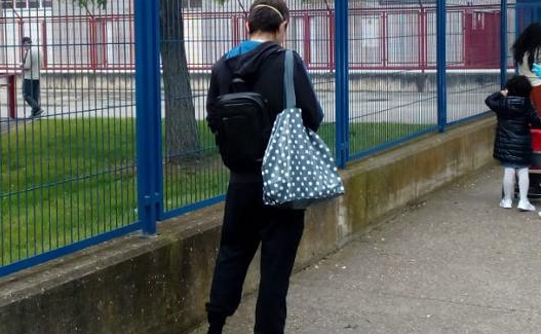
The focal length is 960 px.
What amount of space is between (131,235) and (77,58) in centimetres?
106

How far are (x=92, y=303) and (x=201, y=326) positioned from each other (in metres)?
1.04

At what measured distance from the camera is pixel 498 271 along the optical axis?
666 cm

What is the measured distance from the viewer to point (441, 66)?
10131mm

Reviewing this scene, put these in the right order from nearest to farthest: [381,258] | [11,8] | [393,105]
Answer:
[11,8]
[381,258]
[393,105]

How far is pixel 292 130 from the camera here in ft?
14.7

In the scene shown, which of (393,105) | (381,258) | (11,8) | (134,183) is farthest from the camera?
(393,105)

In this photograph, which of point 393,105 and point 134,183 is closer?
point 134,183

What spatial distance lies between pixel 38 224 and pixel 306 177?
49.2 inches

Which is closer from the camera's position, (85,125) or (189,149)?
(85,125)

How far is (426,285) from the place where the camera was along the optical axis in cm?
632

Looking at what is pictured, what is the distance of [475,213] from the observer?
340 inches

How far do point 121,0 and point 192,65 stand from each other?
0.82m

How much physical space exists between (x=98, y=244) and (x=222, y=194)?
1.40 meters

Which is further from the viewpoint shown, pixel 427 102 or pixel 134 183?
pixel 427 102

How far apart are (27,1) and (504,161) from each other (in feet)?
17.7

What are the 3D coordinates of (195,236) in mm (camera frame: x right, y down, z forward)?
(-417, 384, 5400)

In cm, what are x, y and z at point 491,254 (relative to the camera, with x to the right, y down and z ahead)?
(160, 63, 715)

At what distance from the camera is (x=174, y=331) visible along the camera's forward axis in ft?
17.2

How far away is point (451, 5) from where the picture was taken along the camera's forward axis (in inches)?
399

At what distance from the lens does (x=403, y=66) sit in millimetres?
9211

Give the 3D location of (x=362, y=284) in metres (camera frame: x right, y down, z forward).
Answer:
(0.59, 0.75, 6.34)

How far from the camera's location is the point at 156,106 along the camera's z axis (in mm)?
5196
